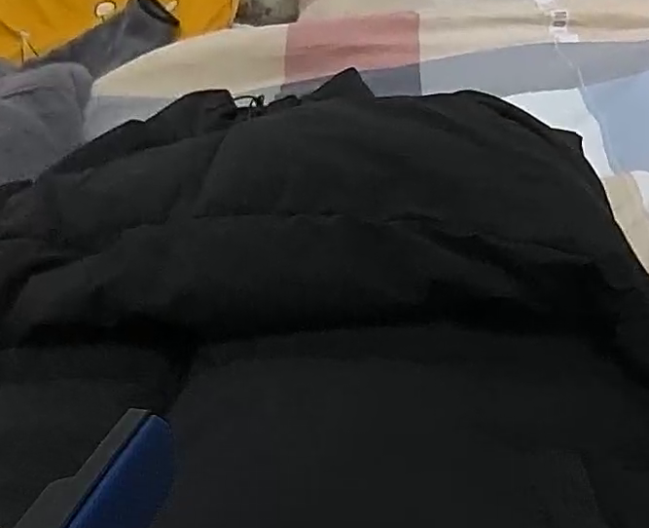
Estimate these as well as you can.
Depth ordering question: the spot at (472, 169) in front of the spot at (380, 414) relative to the camera? Return a boolean.
Answer:
false
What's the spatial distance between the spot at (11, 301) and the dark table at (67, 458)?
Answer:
No dark table in view, so I can't say.
Please tell me the depth of the black puffer jacket at (322, 226) as seen from the camera.
Answer:
~30.3 centimeters
